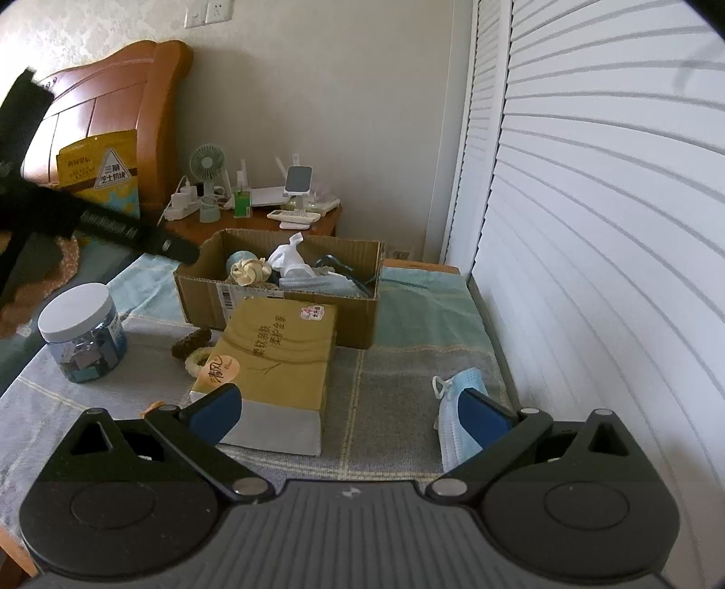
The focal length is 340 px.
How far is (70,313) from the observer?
26.0cm

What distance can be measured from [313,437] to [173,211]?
2.799 feet

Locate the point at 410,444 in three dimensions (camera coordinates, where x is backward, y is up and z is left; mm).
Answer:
(-255, -107, -47)

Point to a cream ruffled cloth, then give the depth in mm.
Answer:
[248, 271], 341 mm

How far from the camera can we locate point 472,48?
65.3 centimetres

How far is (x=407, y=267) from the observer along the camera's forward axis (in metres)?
0.52

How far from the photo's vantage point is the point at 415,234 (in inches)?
41.32

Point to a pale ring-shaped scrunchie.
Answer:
(198, 360)

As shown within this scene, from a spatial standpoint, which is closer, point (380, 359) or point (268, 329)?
point (268, 329)

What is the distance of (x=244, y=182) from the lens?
0.81m

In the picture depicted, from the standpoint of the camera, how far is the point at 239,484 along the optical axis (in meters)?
0.06

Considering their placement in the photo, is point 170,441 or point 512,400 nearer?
point 170,441

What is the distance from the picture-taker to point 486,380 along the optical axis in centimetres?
31.8

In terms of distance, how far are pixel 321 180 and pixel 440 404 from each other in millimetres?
874

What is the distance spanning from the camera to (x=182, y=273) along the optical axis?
342 mm

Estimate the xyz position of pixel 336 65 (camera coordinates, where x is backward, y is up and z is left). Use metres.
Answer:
(-0.783, 0.713, 0.046)

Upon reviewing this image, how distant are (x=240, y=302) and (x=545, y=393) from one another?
295 millimetres

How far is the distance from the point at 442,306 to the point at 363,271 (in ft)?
0.37

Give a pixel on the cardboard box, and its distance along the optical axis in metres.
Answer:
(281, 304), 0.309 metres

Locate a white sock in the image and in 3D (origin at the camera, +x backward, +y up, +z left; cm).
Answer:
(288, 259), at (-39.5, 6.3, 7.7)

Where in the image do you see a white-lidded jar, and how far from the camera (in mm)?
(81,334), 253 mm

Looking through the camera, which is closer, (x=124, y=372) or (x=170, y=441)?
(x=170, y=441)

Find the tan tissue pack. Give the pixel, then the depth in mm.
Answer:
(277,349), 255 mm
